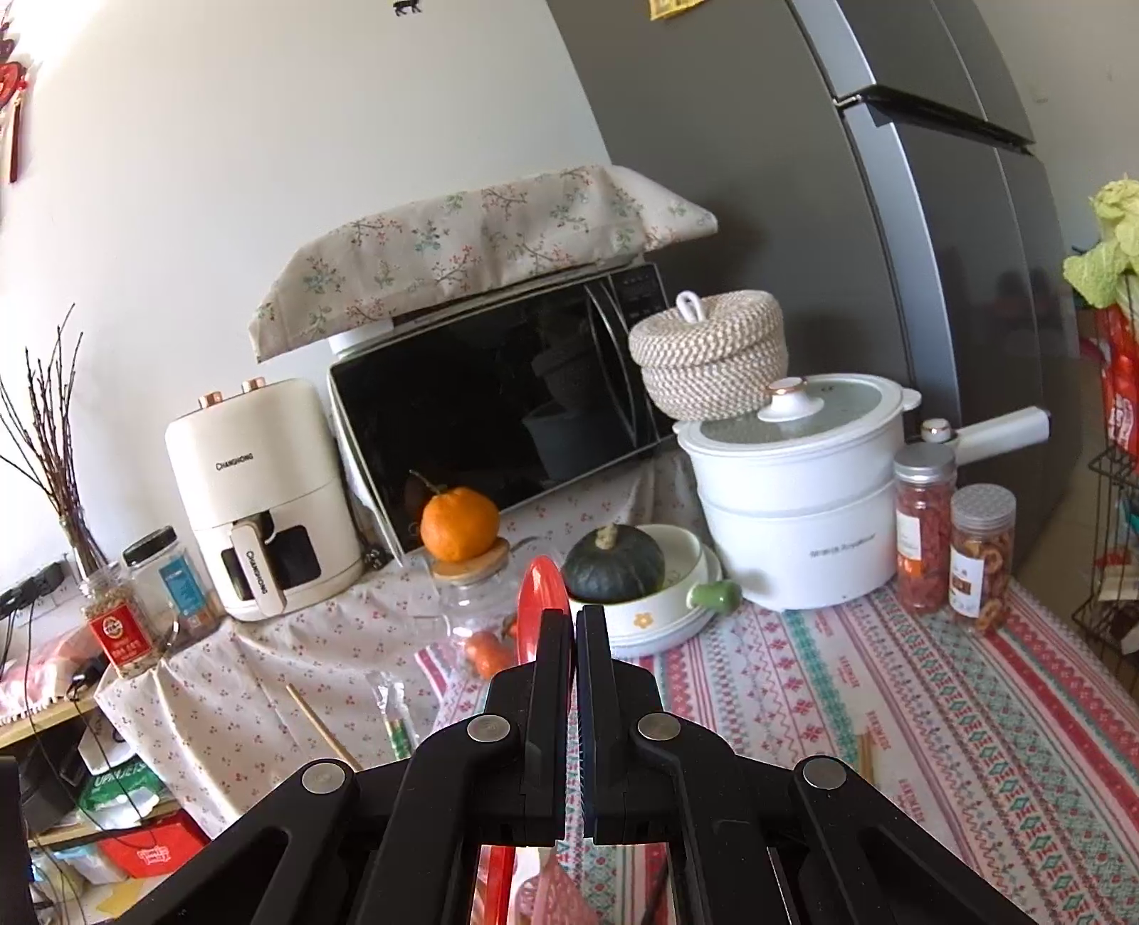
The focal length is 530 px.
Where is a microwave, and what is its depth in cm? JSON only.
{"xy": [512, 396], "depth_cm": 64.9}
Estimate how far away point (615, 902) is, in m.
0.26
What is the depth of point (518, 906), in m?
0.20
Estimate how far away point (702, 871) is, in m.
0.05
